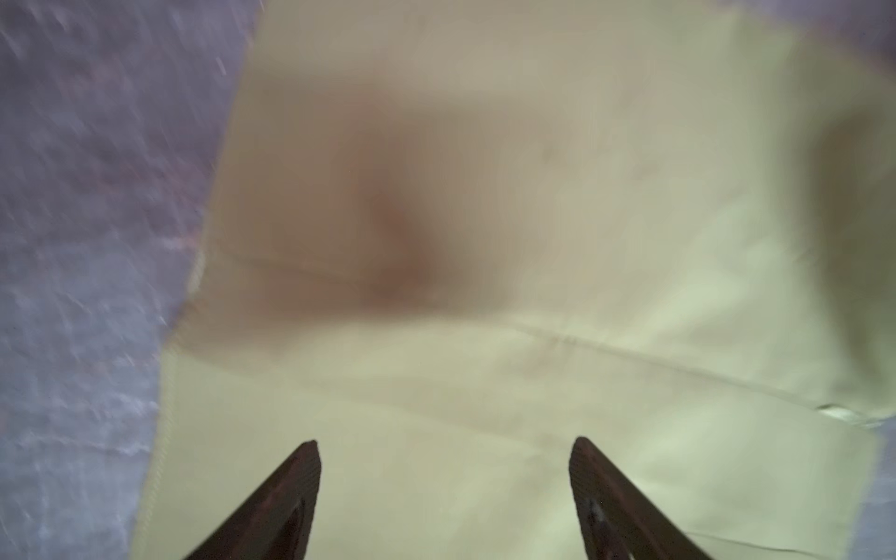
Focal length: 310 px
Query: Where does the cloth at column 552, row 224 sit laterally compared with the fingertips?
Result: right: 60 mm
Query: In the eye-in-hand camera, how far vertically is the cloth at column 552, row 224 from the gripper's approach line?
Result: up: 33 mm
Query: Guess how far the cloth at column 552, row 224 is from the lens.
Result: around 177 mm
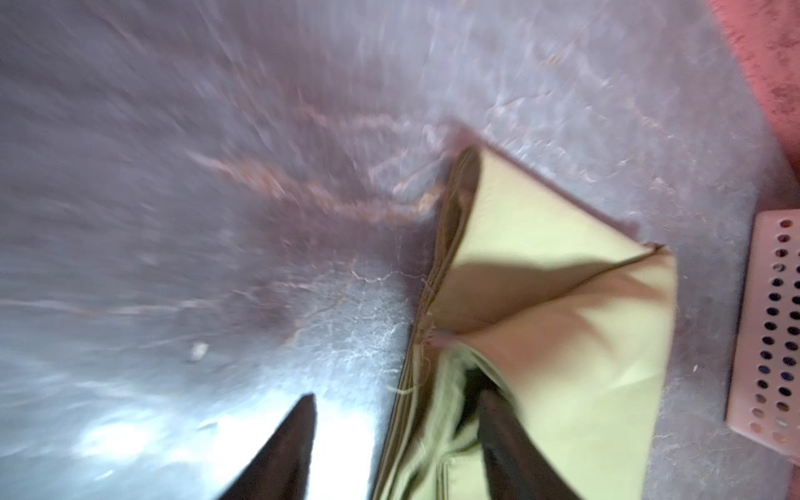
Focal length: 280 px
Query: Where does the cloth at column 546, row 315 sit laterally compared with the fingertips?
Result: right: 67 mm
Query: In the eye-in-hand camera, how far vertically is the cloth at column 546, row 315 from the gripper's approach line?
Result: up: 6 mm
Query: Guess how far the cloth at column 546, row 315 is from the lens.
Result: around 126 mm
